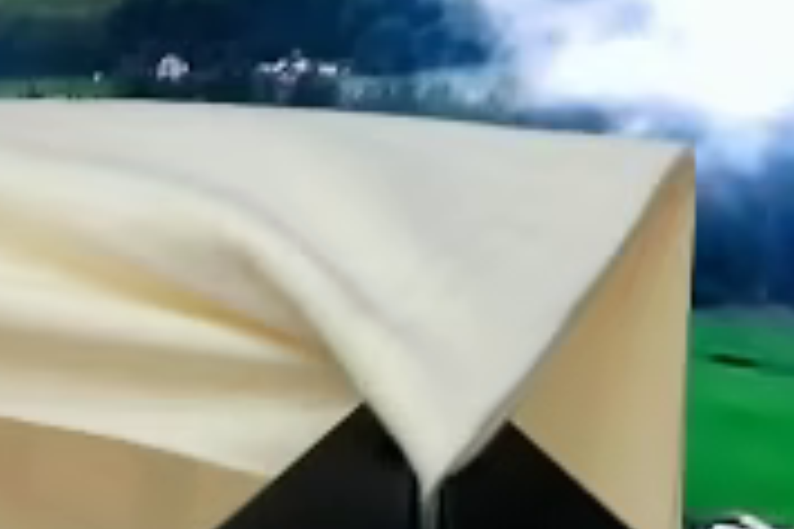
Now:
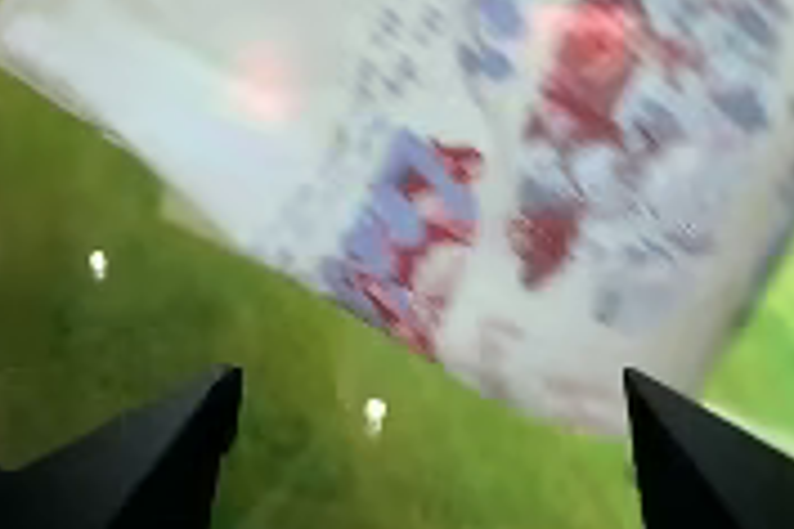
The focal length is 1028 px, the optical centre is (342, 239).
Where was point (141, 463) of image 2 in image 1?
on the gripper
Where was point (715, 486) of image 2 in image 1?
on the gripper
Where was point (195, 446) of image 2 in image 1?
on the gripper
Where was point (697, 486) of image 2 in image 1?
on the gripper
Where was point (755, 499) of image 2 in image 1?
on the gripper
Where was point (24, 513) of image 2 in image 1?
on the gripper
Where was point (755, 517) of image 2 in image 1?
on the gripper
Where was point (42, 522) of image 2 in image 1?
on the gripper
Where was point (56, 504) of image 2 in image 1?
on the gripper
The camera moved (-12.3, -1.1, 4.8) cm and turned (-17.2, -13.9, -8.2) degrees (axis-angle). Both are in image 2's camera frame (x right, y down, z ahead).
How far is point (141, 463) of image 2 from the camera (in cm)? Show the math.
Match in image 1: it moves with the camera, so can't triangulate
Estimated depth ~ 12.7 cm
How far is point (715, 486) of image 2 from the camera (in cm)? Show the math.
Match in image 1: it moves with the camera, so can't triangulate
Estimated depth ~ 12.6 cm
